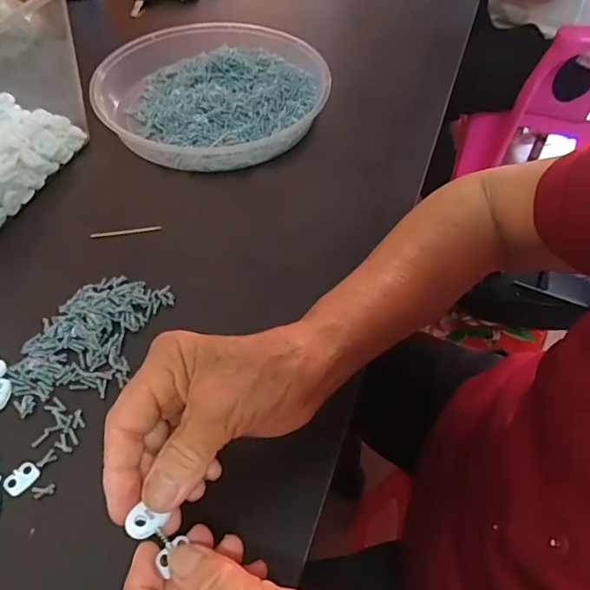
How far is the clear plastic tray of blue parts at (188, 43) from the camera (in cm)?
52.3
